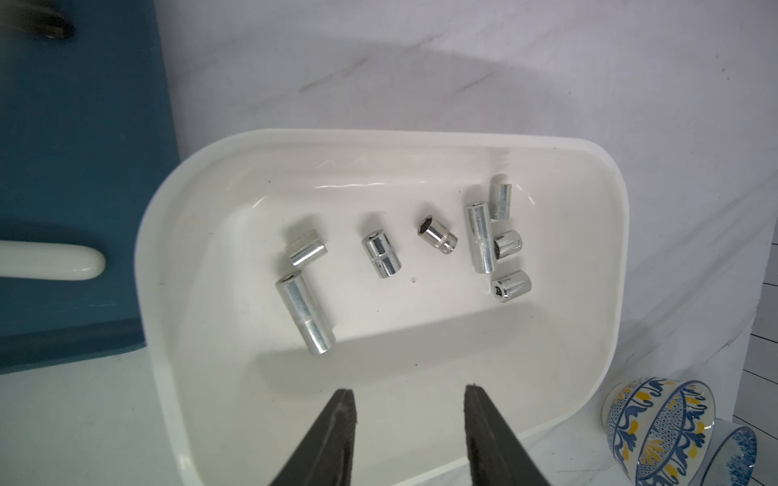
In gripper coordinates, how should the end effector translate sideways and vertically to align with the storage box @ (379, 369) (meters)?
Aligning the claw with the storage box @ (379, 369) in the gripper's frame takes 0.014 m to the left and 0.077 m down.

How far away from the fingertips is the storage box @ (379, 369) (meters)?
The fingertips are 0.107 m from the storage box @ (379, 369).

